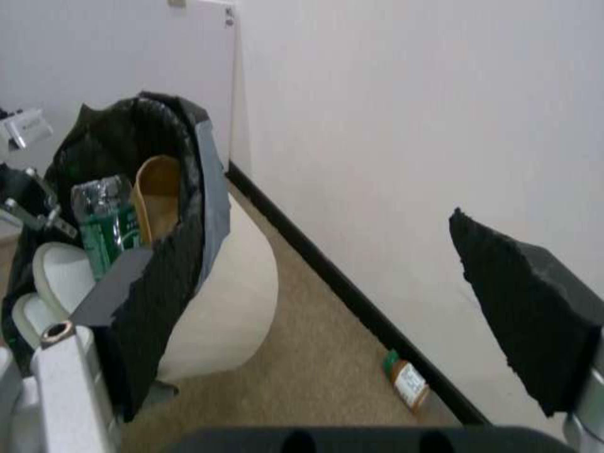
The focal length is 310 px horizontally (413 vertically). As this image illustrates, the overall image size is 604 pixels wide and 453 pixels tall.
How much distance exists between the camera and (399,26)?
0.546 m

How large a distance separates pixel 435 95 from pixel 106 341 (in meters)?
0.565

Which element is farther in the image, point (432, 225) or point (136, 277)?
point (432, 225)

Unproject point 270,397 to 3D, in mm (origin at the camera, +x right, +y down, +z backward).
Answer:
(-59, 236, -564)

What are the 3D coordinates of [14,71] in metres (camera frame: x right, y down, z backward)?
(-0.563, -0.226, -0.603)

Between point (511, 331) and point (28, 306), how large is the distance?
41.5cm

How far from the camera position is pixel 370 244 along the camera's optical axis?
2.302 feet

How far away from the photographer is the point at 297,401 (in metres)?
0.569

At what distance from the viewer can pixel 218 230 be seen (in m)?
0.313

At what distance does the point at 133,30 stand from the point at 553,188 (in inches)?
33.83

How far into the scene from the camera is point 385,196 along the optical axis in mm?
647

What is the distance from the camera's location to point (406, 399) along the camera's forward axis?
2.017 ft

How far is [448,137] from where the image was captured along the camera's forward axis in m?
0.528

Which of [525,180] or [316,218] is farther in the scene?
[316,218]

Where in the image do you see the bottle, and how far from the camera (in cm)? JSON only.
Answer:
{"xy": [408, 383], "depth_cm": 61.4}

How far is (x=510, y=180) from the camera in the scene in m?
0.475

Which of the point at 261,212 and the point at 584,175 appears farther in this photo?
the point at 261,212

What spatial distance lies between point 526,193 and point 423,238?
183 mm

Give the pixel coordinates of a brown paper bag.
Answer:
(157, 195)
